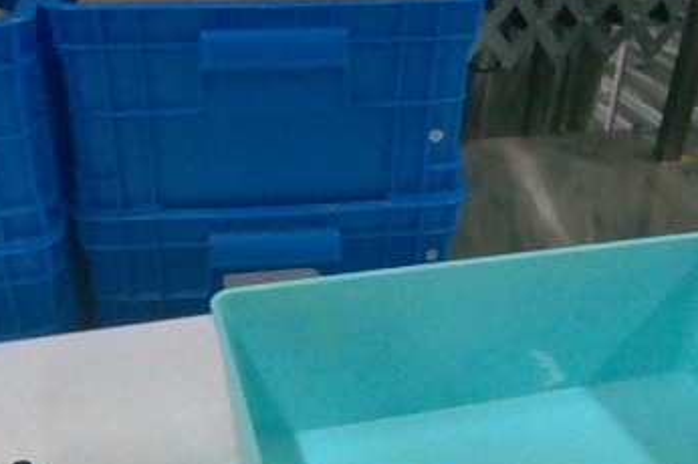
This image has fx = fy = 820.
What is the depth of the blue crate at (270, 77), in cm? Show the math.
Real span ≈ 29.6 cm
Edge pixels: (67, 99), (466, 56)
Apparent span = sqrt((466 - 67)^2 + (99 - 56)^2) = 401 px
Depth = focal length * real span / apparent span = 820 * 29.6 / 401 = 60.5 cm
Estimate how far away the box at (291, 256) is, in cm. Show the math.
Real span ≈ 29.5 cm
Edge pixels: (89, 271), (447, 246)
Apparent span = sqrt((447 - 89)^2 + (271 - 246)^2) = 359 px
Depth = focal length * real span / apparent span = 820 * 29.5 / 359 = 67.4 cm
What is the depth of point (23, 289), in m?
0.605
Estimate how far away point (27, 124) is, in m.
0.555
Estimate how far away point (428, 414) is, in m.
0.497
